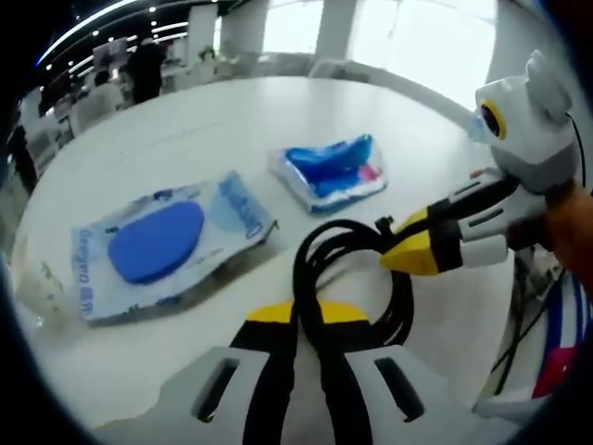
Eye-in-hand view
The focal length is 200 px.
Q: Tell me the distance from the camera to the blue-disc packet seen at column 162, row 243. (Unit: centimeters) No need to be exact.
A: From where the picture was taken, the blue-disc packet seen at column 162, row 243 is about 13 cm away.
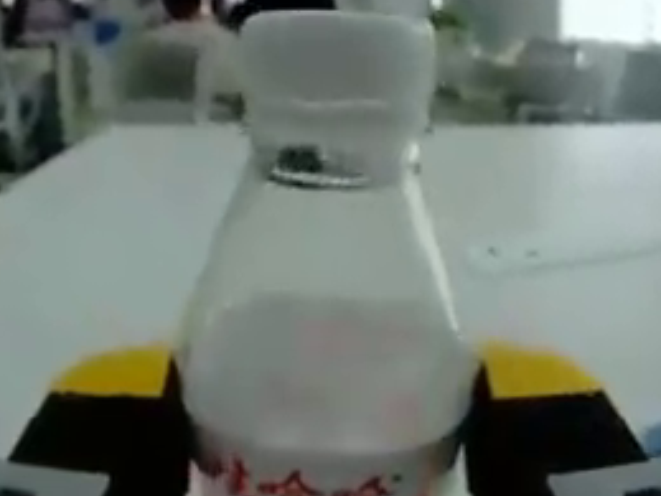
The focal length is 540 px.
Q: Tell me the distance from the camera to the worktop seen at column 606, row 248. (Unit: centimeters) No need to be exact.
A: From where the picture was taken, the worktop seen at column 606, row 248 is about 43 cm away.
